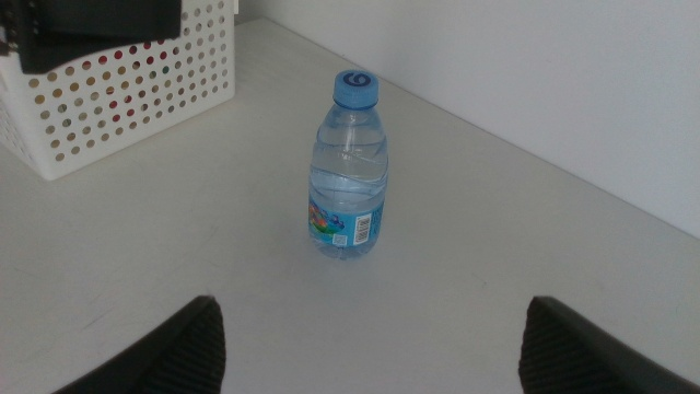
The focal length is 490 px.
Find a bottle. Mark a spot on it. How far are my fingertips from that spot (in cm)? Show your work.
Where the fingertips would meet: at (373, 333), depth ≈ 11.9 cm
Bottle: at (351, 159), depth ≈ 36.5 cm
Ahead = object depth - fingertip depth = 36.5 - 11.9 = 24.6 cm
Right of the fingertips ≈ -0.1 cm
Down from the fingertips ≈ -6.2 cm
Distance = √(ahead² + right² + down²) = √(24.6² + (-0.1)² + (-6.2)²) = 25.4 cm
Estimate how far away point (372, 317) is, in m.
0.393
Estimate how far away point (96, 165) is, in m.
0.502
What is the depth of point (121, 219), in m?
0.449
